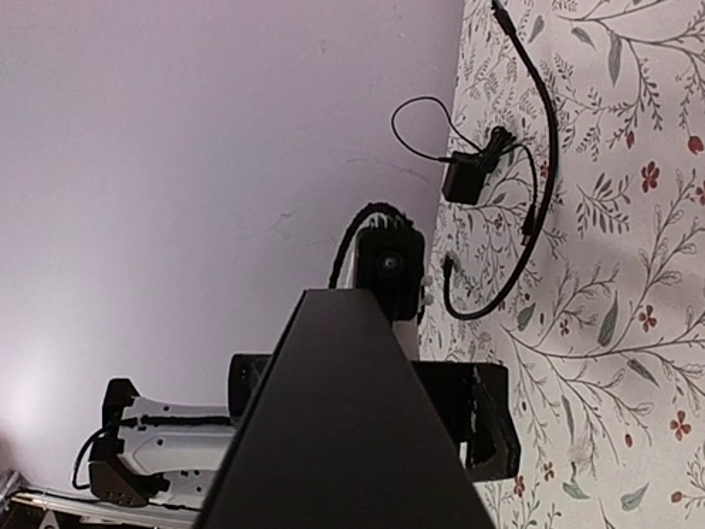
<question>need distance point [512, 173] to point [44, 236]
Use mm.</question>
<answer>653</answer>
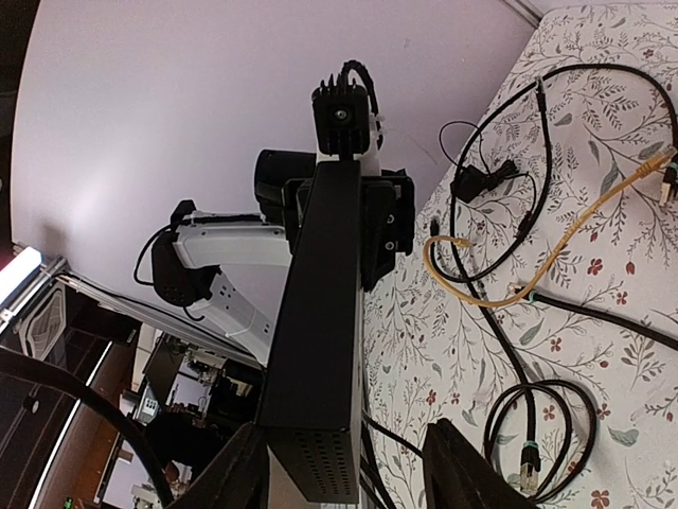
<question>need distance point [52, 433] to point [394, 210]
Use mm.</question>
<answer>5143</answer>
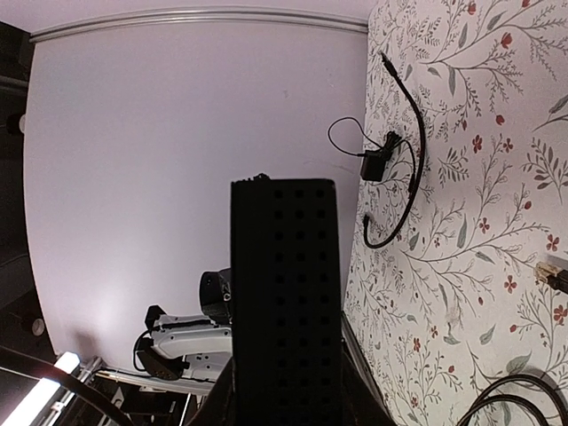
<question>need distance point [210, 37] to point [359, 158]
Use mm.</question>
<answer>463</answer>
